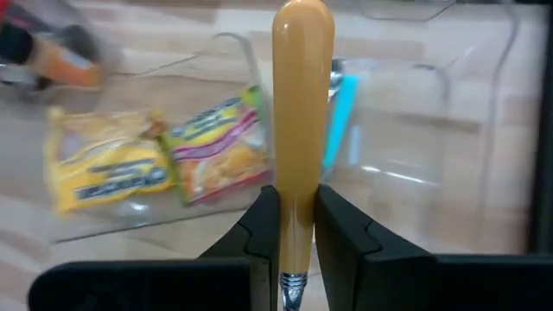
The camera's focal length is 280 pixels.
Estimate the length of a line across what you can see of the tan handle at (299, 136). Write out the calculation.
Physical size ≈ 1.6 cm
Endpoints: (275, 136), (323, 136)
Size in the image = 323 − 275 = 48 px
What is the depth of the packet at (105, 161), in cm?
33.1
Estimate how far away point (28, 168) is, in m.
0.441
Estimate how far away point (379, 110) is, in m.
0.327
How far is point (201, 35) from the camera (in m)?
0.404
